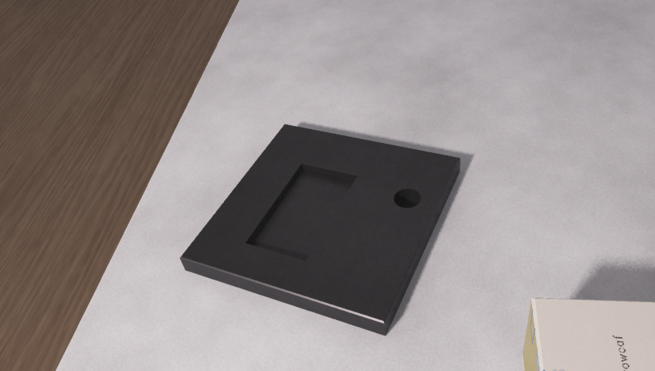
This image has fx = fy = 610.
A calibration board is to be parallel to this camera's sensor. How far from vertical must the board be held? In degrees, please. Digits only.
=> 43
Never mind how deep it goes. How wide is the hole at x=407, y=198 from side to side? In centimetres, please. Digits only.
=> 1
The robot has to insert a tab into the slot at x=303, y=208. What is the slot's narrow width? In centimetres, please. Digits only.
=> 3
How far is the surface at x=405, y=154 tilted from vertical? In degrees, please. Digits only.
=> 90
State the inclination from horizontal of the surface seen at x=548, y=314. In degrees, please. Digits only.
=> 0
